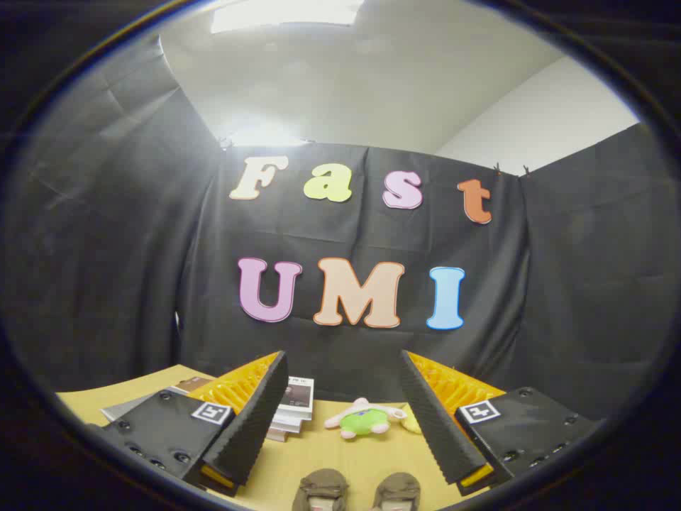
Prompt: In this picture, how far from the camera is the spot at [206, 221] in inches?
Response: 43.0

Prompt: In this picture, how far from the camera is the plush toy seen at [365, 419] in inches?
Response: 18.6

Prompt: In this picture, how far from the camera is the spot at [240, 345] in inches?
Response: 37.4

Prompt: In this picture, how far from the camera is the spot at [325, 271] in inches?
Response: 39.8

Prompt: In this picture, how far from the camera is the spot at [275, 197] in inches?
Response: 44.2

